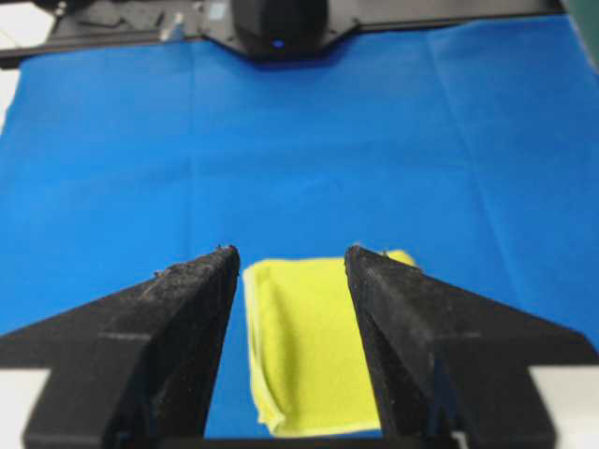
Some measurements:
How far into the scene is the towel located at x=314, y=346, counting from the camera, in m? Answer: 0.464
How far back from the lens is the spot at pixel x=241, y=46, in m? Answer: 0.735
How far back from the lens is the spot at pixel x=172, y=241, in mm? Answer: 561
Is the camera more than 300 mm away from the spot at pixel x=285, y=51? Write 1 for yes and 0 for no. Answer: 1
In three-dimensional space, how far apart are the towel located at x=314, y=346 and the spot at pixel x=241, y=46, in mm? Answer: 421
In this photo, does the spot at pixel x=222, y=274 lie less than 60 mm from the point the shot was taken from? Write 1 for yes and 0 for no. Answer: 0
